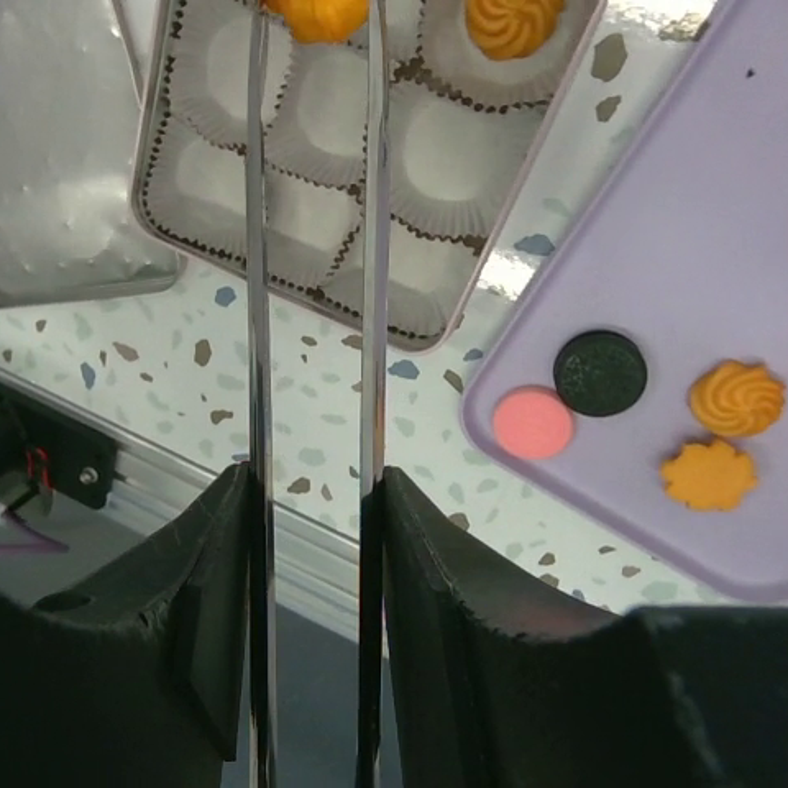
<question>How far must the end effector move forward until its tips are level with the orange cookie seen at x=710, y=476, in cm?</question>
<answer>10.6 centimetres</answer>
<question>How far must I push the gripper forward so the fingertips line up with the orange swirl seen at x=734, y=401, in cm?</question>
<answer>12.4 centimetres</answer>
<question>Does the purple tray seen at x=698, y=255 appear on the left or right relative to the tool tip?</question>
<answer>Right</answer>
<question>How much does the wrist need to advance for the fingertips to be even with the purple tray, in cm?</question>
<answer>16.9 centimetres</answer>
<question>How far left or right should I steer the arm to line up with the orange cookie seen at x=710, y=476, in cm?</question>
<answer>Right by 20.6 centimetres</answer>
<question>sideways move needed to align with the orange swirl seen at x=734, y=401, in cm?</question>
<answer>Right by 20.7 centimetres</answer>
